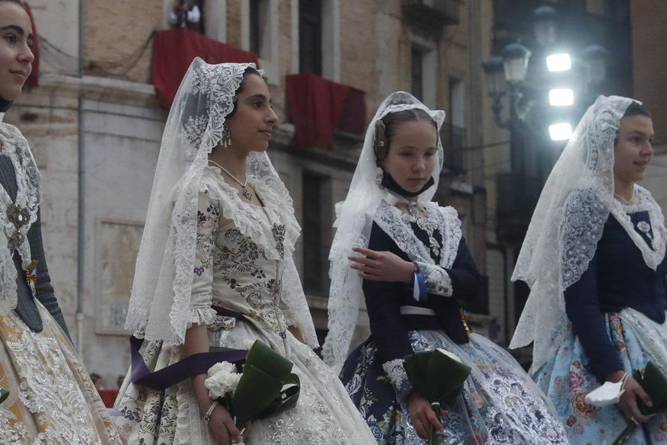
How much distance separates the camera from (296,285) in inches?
203

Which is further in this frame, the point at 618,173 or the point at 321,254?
the point at 321,254

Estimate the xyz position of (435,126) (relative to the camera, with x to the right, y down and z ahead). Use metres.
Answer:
(0.34, -0.31, 5.91)

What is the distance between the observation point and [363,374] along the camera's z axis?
18.5 ft

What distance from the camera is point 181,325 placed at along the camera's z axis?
4787 mm

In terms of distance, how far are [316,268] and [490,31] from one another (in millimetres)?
8559

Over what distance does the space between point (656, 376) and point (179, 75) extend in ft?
59.4

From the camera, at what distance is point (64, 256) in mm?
22174

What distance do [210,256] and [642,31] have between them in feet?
97.3

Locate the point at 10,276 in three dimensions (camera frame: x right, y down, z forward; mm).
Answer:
(-762, 126, 4196)

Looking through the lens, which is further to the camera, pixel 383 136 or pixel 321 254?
pixel 321 254

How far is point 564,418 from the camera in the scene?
6158 millimetres

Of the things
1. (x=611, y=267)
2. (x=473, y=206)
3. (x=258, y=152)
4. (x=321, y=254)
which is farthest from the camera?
(x=473, y=206)

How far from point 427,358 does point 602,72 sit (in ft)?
33.6

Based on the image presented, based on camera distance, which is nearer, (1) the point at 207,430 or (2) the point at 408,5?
(1) the point at 207,430

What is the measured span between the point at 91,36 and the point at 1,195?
61.8 feet

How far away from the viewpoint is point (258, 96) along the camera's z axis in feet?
16.9

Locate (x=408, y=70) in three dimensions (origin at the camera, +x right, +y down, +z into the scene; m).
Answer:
(1.30, -2.63, 31.23)

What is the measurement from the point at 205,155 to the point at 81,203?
17466 mm

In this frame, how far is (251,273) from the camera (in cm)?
502

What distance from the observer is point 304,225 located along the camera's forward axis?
26.8m

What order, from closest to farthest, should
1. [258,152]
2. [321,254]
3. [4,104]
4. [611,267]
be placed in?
[4,104] < [258,152] < [611,267] < [321,254]

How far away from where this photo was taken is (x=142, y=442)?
4761 mm
